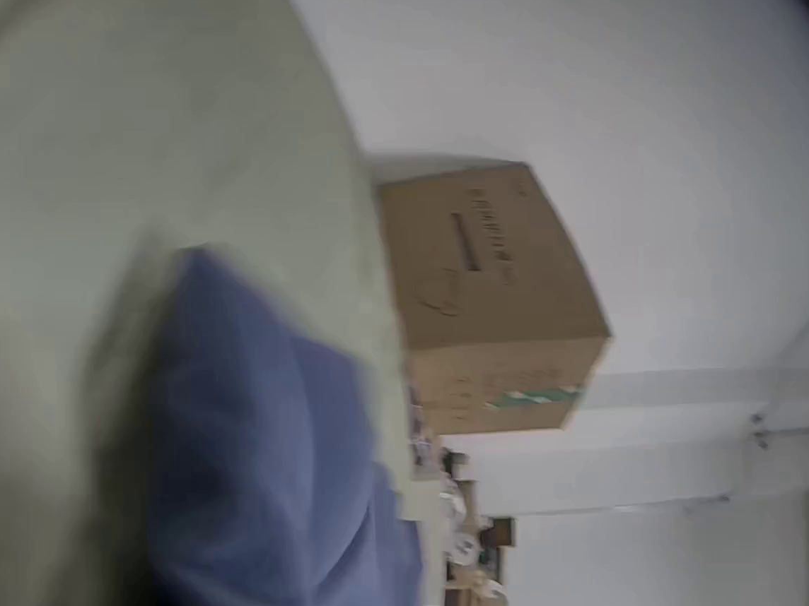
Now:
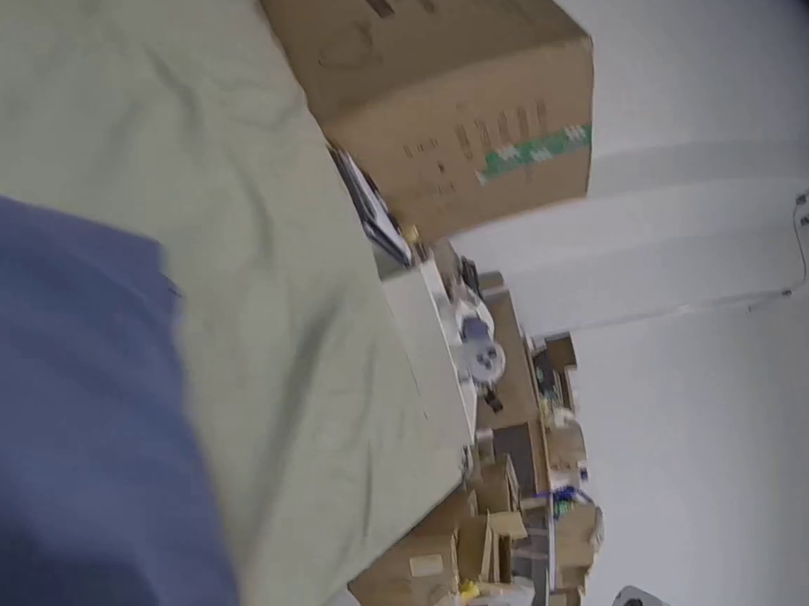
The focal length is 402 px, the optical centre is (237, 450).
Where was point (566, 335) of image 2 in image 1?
[509, 518]
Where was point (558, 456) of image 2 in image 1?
out of view
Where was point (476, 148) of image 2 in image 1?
[496, 387]
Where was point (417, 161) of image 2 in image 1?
[451, 387]
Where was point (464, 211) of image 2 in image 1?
[466, 423]
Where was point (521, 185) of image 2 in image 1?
[517, 414]
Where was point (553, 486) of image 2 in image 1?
out of view
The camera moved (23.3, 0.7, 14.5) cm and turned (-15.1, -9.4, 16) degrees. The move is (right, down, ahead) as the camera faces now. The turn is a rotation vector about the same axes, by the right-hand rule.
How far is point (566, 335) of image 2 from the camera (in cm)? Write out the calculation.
Same point in image 1: (509, 518)
Lens distortion: too large to triangulate
Estimated depth ≈ 195.4 cm
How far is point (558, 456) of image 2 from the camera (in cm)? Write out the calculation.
Same point in image 1: out of view, so can't triangulate
Estimated depth ≈ 177.9 cm
